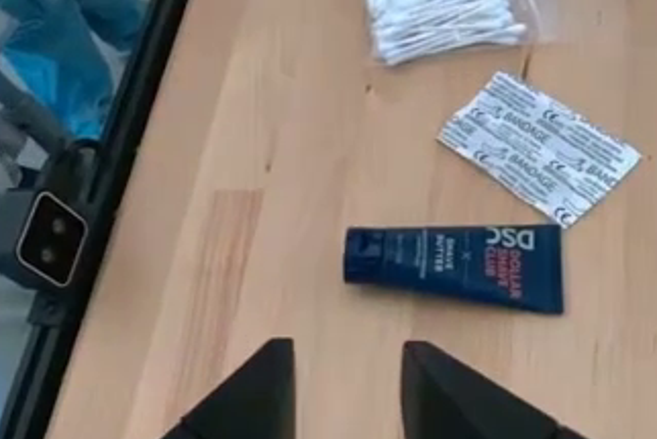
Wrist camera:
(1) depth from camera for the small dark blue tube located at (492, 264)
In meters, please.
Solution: 0.313
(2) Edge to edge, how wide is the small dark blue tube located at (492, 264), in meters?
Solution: 0.033
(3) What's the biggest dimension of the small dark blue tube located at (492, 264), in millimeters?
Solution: 102
